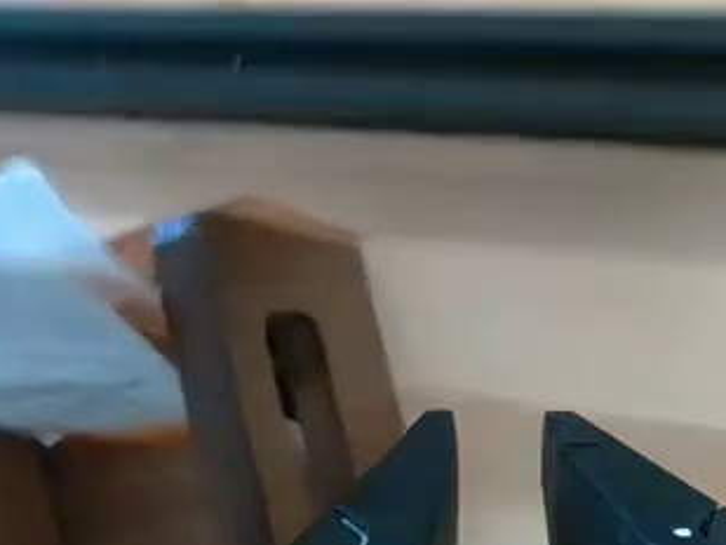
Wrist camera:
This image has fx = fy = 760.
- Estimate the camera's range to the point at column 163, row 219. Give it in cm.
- about 17.9 centimetres
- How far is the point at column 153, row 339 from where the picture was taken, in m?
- about 0.110 metres
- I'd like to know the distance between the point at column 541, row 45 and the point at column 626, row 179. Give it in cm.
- about 3.0 centimetres
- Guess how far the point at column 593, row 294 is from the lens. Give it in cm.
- about 14.6 centimetres
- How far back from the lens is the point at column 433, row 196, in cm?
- about 15.8 centimetres
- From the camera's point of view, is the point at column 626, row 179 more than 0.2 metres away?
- no
